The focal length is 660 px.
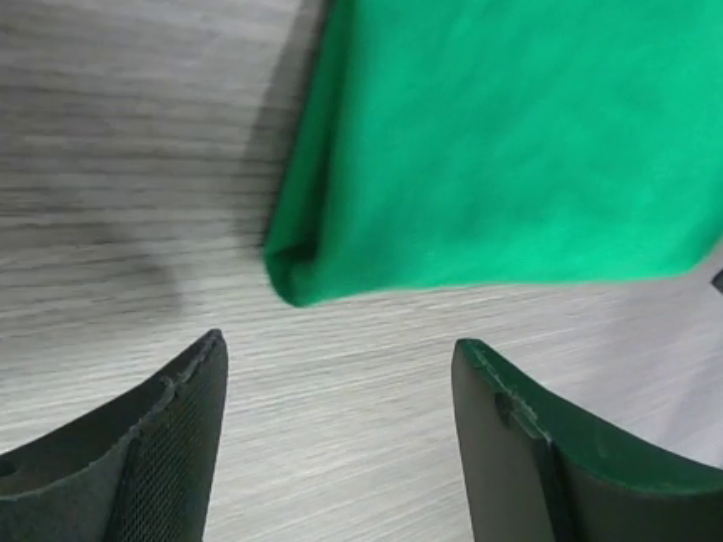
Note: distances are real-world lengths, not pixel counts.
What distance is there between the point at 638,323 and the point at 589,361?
3.6 centimetres

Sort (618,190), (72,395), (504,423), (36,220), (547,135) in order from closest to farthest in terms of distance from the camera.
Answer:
(504,423), (36,220), (72,395), (547,135), (618,190)

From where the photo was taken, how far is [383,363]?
0.709 ft

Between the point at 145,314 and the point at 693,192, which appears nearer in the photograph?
the point at 145,314

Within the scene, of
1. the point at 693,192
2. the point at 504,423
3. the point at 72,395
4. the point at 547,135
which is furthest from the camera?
the point at 693,192

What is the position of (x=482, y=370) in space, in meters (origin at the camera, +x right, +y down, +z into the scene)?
(0.022, 0.018, 0.119)

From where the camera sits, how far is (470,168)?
0.164 meters

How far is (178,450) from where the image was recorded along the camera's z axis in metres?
0.104

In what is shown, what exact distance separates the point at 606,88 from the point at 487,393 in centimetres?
11.0

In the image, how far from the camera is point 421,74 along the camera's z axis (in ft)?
0.474

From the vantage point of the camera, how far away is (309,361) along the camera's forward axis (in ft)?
0.634

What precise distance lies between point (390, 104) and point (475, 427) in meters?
0.070

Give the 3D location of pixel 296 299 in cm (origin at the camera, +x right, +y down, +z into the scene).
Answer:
(-1.6, 0.7, 16.1)

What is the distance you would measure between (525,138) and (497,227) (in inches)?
0.96

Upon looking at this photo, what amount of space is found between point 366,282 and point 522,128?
0.057 m

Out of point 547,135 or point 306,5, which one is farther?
point 547,135

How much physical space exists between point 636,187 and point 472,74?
9.2 cm

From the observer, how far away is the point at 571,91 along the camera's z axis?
174 millimetres

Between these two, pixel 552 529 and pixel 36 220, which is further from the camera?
pixel 36 220

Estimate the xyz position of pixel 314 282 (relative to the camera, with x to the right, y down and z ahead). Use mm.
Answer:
(-11, 3, 154)

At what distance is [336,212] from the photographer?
0.484 ft

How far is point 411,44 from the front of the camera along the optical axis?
140mm

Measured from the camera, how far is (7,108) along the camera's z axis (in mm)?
110
